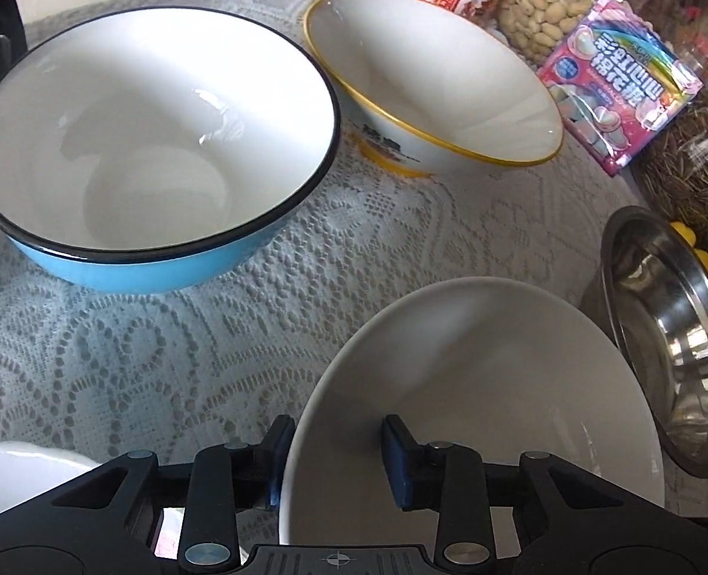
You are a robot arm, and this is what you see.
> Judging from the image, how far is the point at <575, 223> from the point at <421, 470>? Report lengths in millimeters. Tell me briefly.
Approximately 308 millimeters.
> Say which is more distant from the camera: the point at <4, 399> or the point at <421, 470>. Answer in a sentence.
I think the point at <4, 399>.
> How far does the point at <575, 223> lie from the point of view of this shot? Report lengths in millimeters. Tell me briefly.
332 millimeters, roughly.
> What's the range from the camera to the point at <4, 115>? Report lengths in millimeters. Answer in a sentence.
The camera is 140 millimeters from the point at <4, 115>.
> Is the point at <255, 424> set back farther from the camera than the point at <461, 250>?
Nope.
